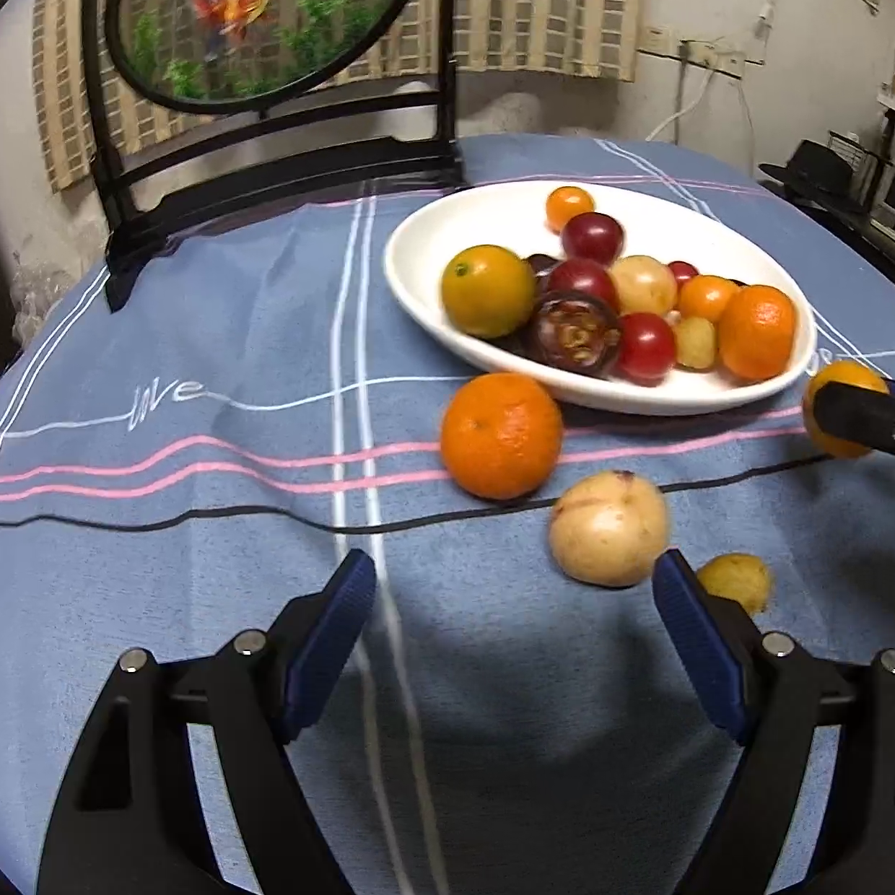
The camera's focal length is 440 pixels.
Tapping the small yellow fruit at <737, 581> on its right side as the camera sees it: will that move the small yellow fruit at <737, 581> away from the mandarin at <500, 434>?
no
Once the picture is given a quarter turn to the right, is the small yellow fruit at <737, 581> positioned higher or lower than the mandarin at <500, 434>?
lower
Starting at the middle of the photo, does the path to the black stand at <284, 180> head away from or towards the left border?
towards
